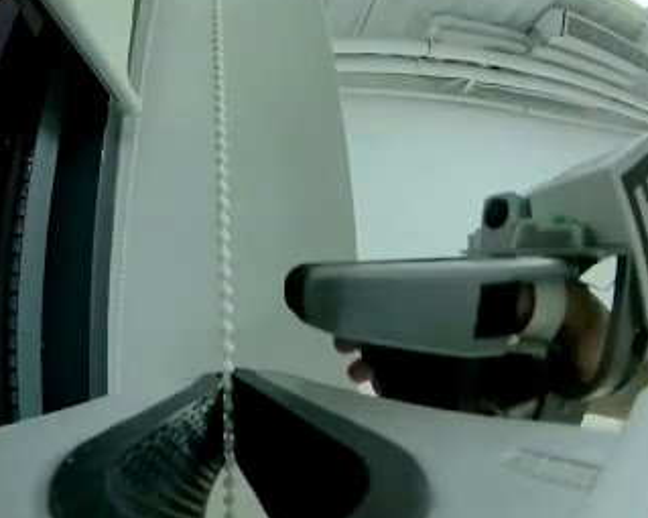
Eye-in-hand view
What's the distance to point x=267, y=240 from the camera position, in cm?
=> 26.6
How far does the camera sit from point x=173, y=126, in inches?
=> 9.9
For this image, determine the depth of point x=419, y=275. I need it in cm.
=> 11.1
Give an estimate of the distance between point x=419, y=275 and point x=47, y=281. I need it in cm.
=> 26.3
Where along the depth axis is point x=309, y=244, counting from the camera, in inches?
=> 10.8
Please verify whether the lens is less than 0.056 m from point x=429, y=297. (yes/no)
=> no
